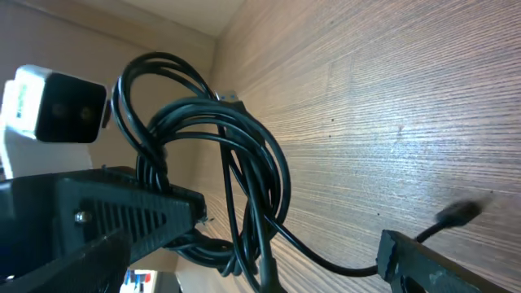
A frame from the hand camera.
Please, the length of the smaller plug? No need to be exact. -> around 3 cm
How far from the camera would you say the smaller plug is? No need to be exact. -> around 17 cm
